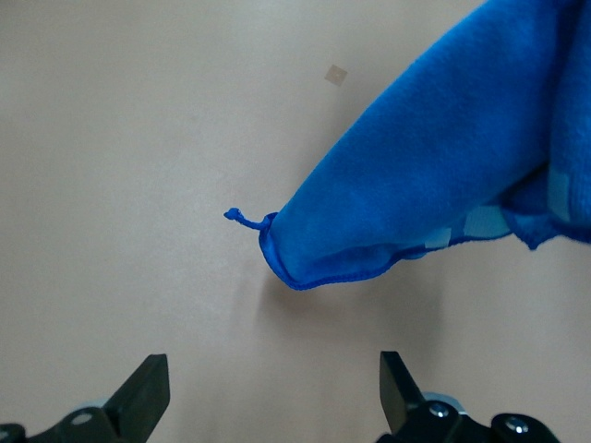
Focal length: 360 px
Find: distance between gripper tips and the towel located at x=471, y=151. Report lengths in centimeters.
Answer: 12.6cm.
